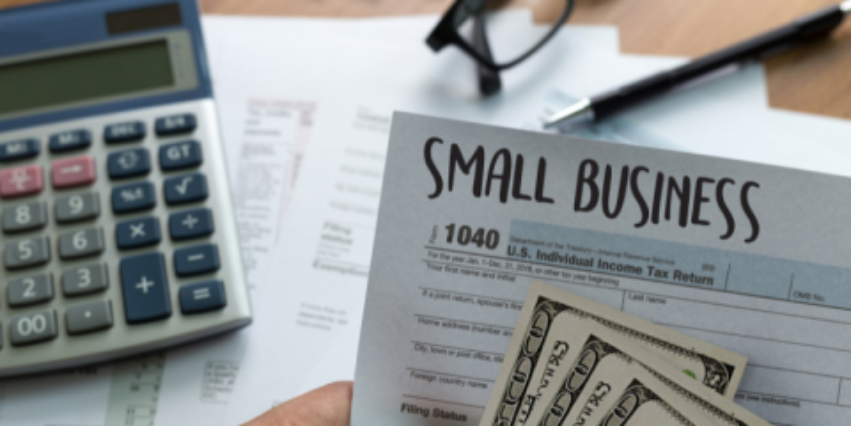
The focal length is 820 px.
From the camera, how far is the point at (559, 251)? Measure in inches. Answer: 9.8 in
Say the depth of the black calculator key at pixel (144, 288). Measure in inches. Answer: 11.7 in
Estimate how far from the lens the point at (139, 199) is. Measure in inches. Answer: 12.2 in
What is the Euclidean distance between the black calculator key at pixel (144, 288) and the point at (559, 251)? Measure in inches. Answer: 6.0 in
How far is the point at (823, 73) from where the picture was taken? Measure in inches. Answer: 13.6 in
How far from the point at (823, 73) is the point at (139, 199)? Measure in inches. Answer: 11.1 in
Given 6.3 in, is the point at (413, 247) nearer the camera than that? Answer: no
